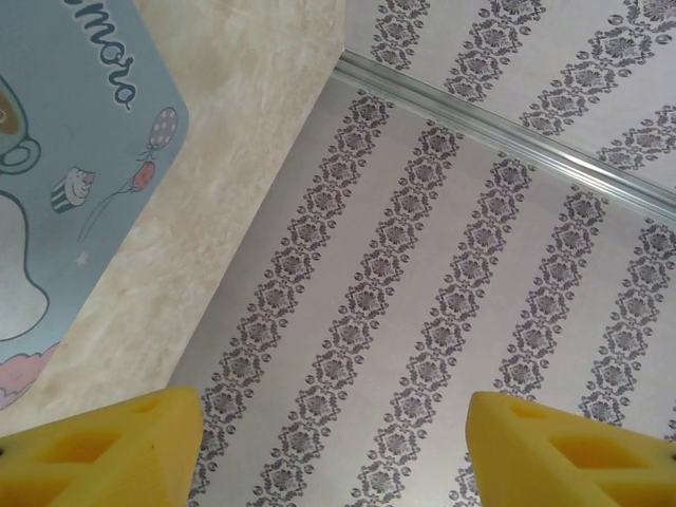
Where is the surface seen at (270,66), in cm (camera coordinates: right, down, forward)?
(-6.0, -19.2, 41.7)

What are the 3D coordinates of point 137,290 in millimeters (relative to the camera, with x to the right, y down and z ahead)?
(-170, 30, 364)

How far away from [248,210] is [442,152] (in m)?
0.357

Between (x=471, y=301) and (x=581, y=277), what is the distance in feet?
0.621

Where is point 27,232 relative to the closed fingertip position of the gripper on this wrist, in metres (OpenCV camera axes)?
(-0.087, -0.041, 0.022)

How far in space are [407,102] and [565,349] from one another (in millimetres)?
486

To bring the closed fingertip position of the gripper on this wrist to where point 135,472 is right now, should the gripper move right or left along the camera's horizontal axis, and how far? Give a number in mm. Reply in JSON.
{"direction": "left", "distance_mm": 30}

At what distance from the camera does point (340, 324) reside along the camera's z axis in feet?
2.176

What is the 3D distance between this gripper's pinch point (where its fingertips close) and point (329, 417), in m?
0.585

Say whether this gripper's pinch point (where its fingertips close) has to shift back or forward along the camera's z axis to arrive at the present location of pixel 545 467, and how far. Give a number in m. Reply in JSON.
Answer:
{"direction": "back", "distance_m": 0.033}

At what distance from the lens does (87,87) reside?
112mm

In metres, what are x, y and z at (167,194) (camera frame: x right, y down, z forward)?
(-0.133, -0.051, 0.338)

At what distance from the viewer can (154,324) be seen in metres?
0.431

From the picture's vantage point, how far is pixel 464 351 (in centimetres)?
65.9

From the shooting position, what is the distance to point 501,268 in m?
0.682

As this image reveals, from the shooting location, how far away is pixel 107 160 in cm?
13.3

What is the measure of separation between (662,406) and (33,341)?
829mm

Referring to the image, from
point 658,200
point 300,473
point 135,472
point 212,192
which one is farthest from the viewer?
point 658,200

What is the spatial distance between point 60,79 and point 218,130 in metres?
0.281

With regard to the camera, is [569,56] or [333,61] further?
[333,61]

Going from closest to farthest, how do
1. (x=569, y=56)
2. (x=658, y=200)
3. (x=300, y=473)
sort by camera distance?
(x=569, y=56) → (x=300, y=473) → (x=658, y=200)

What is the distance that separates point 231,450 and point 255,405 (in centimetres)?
7.4

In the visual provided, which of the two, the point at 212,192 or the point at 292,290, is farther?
the point at 292,290

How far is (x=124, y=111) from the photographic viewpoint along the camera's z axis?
13.1 cm

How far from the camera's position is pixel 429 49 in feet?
2.054

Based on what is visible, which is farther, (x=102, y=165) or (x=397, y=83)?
(x=397, y=83)

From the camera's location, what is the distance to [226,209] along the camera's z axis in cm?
48.4
